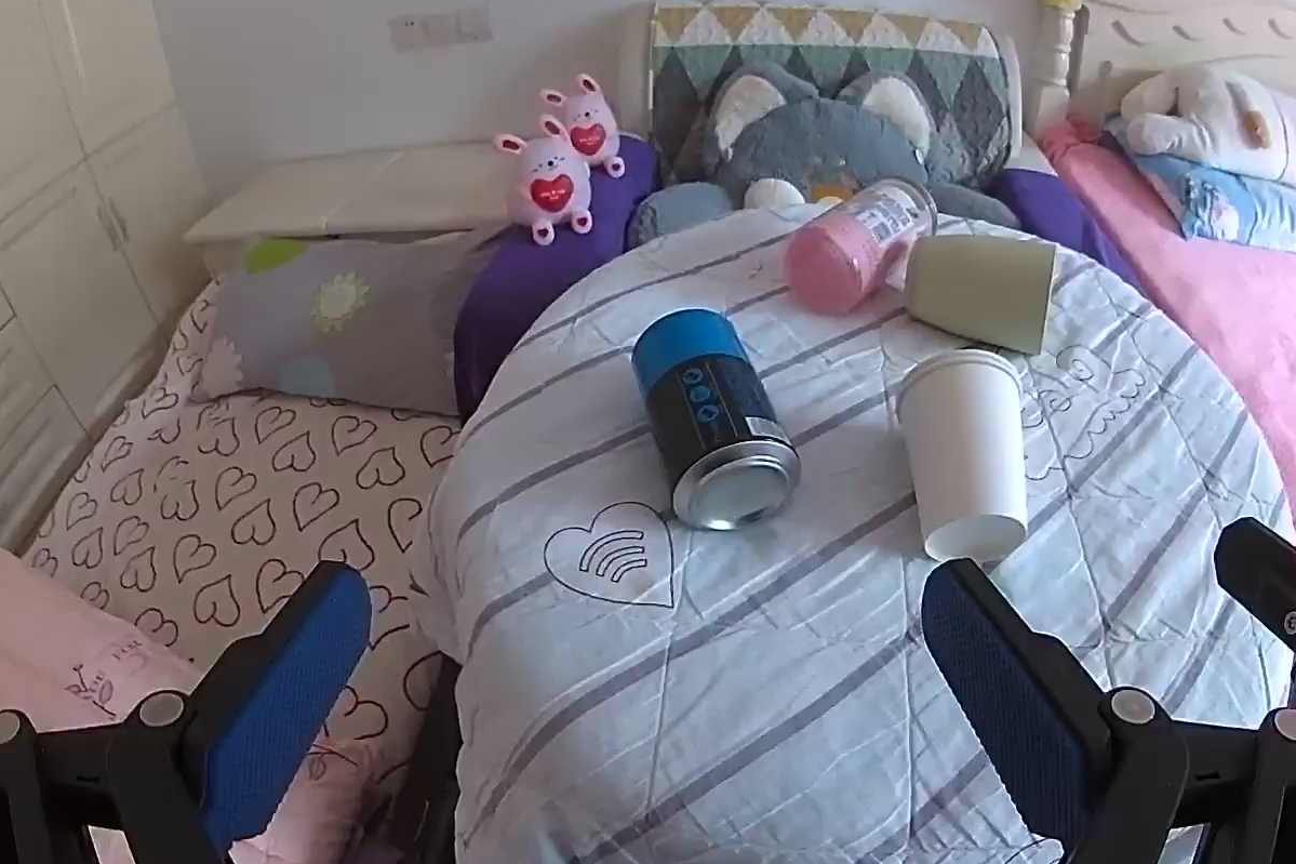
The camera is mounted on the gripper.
[request] Suppose the image is a map with north at the top. Is the green cup at (980, 293) north of the white paper cup at (963, 457)?
[A] yes
[B] no
[reply] A
[request] The green cup at (980, 293) lands on which side, right or left, if the image is flipped side-to-side?
[A] right
[B] left
[reply] B
[request] If the image were rotated by four quarter turns, would the green cup at (980, 293) sit on the right or left?
[A] left
[B] right
[reply] B
[request] If you cropped rows off the top of the photo one at a time, which of the green cup at (980, 293) or the white paper cup at (963, 457) would disappear first?
[A] the green cup
[B] the white paper cup
[reply] A
